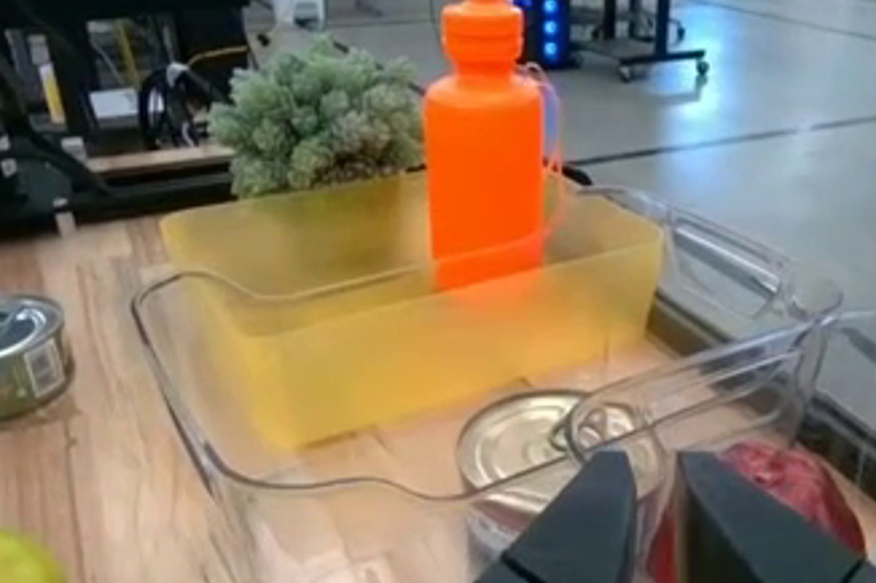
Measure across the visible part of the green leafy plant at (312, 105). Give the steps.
Real size ≈ 9.4 cm
Edge pixels: (302, 46), (327, 184)
Size in the image = √((327 − 302)² + (184 − 46)²) = 140 px
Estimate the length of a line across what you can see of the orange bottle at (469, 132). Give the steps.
Real size ≈ 7.4 cm
Edge pixels: (422, 135), (543, 129)
Size in the image = √((543 − 422)² + (135 − 129)²) = 121 px
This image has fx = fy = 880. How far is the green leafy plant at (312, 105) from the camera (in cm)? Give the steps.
Distance from the camera = focal length × real size / size in the image = 880 × 9.4 / 140 = 59.1 cm
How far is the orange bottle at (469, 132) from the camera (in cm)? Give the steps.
Distance from the camera = focal length × real size / size in the image = 880 × 7.4 / 121 = 53.8 cm
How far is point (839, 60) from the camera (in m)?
5.44
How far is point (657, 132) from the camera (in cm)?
403.9
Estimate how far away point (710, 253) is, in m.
0.44
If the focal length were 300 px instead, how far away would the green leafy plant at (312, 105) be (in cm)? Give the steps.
Distance from the camera = focal length × real size / size in the image = 300 × 9.4 / 140 = 20.1 cm
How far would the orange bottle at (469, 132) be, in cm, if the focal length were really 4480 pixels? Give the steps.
Distance from the camera = focal length × real size / size in the image = 4480 × 7.4 / 121 = 274.0 cm
